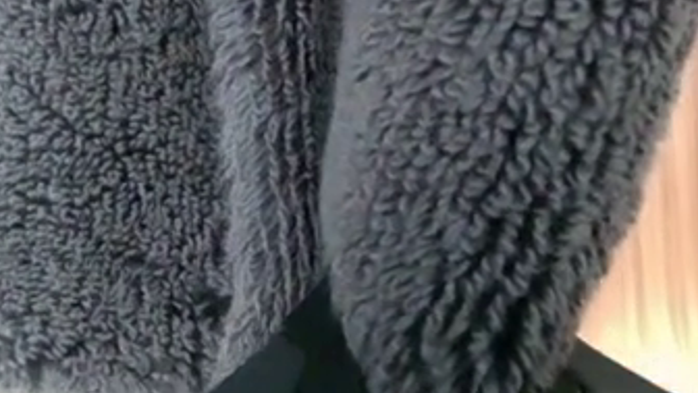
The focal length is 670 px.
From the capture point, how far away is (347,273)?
7.3 cm

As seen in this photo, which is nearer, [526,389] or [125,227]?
[526,389]

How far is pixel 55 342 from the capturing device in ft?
0.439

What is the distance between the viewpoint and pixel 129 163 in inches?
5.05

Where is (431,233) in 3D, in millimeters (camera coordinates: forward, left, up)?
(69, -8, -4)

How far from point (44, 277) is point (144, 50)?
4.9cm

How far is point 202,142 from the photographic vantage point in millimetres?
124

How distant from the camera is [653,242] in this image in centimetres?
12.2

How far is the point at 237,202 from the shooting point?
0.401 ft

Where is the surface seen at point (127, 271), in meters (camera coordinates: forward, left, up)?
(0.130, 0.043, -0.014)

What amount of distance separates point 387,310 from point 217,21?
0.072m

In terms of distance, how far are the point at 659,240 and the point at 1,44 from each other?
12.9 cm

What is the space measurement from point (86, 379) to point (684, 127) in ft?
0.402

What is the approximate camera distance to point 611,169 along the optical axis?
67 millimetres

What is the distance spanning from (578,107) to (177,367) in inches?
3.68

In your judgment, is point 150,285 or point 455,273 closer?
point 455,273

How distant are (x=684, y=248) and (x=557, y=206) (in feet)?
0.223

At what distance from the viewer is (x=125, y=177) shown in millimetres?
129

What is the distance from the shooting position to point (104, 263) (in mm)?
131

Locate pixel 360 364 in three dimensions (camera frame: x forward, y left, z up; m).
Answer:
(0.067, -0.001, -0.017)

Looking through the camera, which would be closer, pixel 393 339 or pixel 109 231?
pixel 393 339
